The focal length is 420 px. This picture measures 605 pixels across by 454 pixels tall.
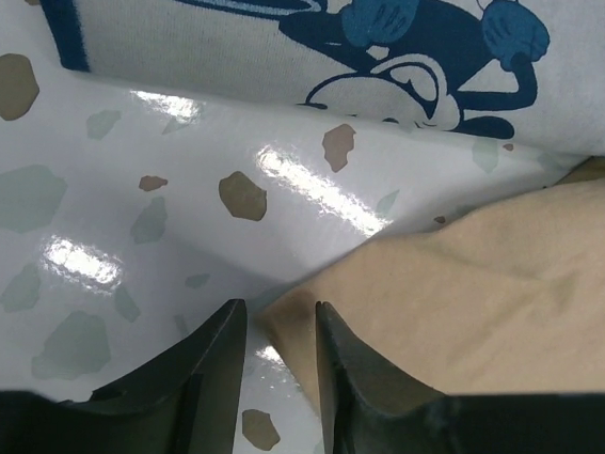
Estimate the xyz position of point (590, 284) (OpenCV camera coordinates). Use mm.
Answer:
(138, 28, 196)

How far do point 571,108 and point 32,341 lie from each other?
0.190 meters

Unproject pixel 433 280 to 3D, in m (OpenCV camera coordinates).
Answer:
(0.054, 0.022, 0.171)

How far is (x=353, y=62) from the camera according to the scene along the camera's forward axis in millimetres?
117

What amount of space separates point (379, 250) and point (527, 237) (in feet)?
0.184

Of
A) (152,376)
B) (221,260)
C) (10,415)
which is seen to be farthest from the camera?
(221,260)

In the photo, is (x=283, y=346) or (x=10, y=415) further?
(x=283, y=346)

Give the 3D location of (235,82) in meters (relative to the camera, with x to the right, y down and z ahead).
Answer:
(-0.019, -0.041, 0.121)

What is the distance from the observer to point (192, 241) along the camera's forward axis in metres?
0.143

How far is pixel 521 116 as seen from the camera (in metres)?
0.133

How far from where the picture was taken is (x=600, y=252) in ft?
0.637

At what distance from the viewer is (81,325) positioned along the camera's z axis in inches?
5.39

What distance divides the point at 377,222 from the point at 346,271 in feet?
0.073

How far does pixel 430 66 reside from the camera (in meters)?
0.120

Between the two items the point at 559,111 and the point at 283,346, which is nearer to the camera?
the point at 559,111

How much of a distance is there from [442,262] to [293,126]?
0.082 meters

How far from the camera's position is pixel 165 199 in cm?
13.8

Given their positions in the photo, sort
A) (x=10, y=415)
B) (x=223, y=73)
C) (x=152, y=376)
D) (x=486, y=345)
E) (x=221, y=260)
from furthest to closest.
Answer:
(x=486, y=345), (x=221, y=260), (x=223, y=73), (x=152, y=376), (x=10, y=415)

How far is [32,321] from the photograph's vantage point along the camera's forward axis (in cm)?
13.3

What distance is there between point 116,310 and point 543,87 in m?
0.155

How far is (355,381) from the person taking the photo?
77 millimetres

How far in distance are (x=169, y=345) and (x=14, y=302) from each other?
1.99 inches

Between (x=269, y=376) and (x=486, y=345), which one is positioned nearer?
(x=269, y=376)
